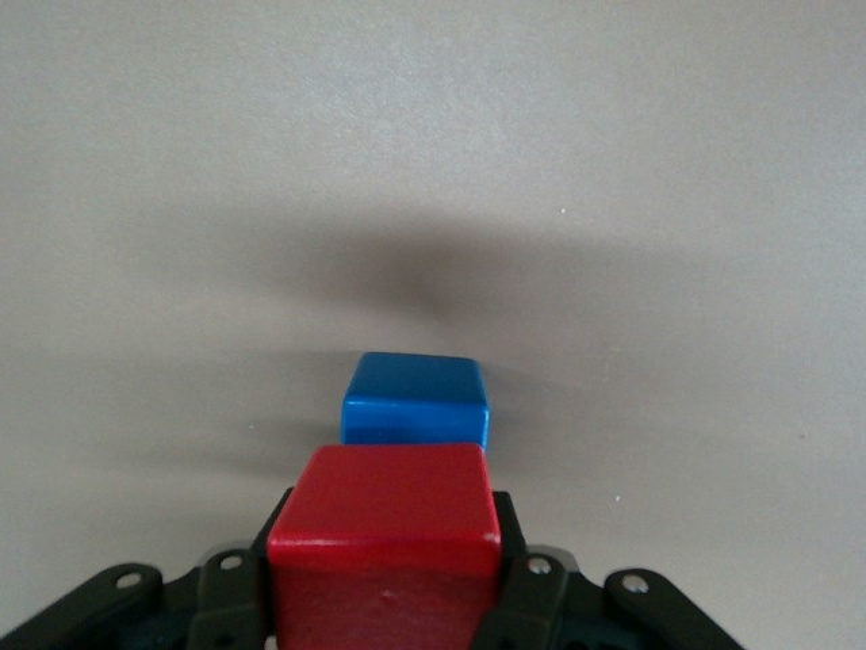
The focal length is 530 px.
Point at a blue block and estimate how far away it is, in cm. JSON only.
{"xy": [403, 398], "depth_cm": 17.8}
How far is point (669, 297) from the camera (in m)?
0.213
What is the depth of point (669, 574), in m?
0.251
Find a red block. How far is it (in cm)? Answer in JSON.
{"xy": [386, 542], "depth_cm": 11.5}
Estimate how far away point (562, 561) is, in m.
0.118
